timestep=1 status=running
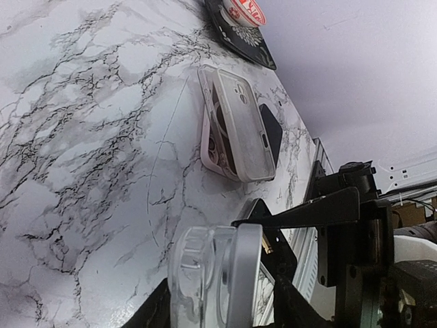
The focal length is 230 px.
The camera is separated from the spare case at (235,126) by 28 centimetres.
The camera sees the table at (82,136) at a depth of 16 centimetres.
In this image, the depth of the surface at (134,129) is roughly 20 centimetres.
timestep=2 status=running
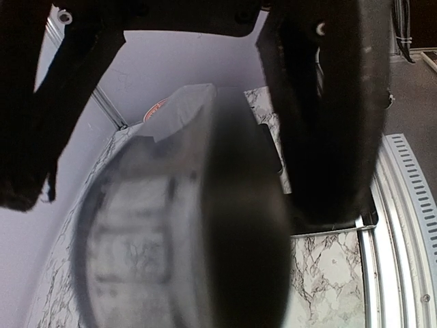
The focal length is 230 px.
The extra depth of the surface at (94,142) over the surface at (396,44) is 28 centimetres.
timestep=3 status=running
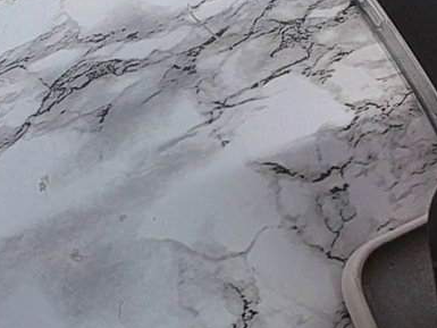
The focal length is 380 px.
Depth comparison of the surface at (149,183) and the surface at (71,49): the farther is the surface at (71,49).
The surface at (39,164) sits 12 centimetres from the camera.
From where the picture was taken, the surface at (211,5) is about 15 centimetres away.
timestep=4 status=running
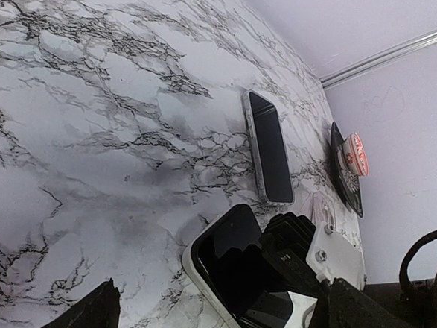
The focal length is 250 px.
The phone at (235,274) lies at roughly 20 centimetres from the camera.
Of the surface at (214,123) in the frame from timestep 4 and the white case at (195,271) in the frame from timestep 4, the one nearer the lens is the white case at (195,271) in the frame from timestep 4.
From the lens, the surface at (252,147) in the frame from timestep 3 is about 13 centimetres away.
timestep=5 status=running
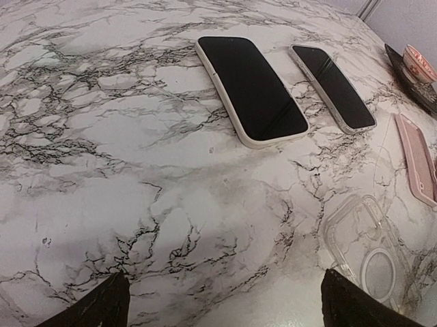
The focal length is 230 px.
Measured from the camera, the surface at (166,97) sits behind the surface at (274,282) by 5 centimetres.
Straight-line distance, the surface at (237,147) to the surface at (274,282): 11 centimetres.
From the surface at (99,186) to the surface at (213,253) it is 9 centimetres.
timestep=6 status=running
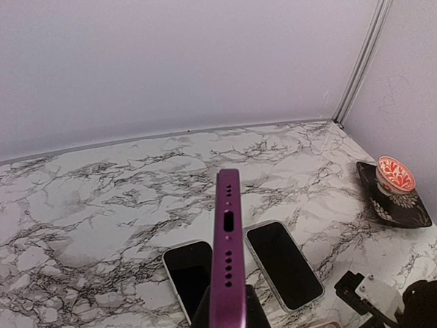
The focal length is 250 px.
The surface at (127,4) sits 37 centimetres from the camera.
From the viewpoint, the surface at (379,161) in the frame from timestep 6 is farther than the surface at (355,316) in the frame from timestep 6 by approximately 22 centimetres.
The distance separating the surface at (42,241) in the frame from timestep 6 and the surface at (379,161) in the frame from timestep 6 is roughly 71 centimetres.
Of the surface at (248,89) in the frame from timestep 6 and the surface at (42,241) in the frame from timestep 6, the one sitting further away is the surface at (248,89) in the frame from timestep 6.
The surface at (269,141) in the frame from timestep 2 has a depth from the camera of 43 centimetres.
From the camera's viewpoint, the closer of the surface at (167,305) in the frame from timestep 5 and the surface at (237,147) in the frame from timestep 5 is the surface at (167,305) in the frame from timestep 5.
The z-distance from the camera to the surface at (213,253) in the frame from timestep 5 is 15 centimetres.
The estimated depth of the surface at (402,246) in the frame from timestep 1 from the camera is 12 centimetres.
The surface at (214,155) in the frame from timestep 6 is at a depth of 53 centimetres.
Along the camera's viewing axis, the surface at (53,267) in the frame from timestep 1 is 12 centimetres out.
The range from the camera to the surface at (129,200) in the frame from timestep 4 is 17 centimetres.
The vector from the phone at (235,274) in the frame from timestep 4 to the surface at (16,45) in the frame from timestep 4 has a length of 25 centimetres.
